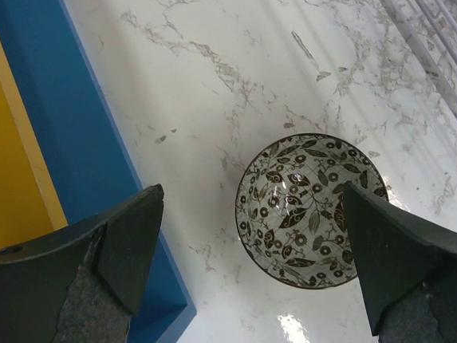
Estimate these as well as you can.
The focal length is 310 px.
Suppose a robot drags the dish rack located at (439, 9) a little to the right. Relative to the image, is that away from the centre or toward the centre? away from the centre
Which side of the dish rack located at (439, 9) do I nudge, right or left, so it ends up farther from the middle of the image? left
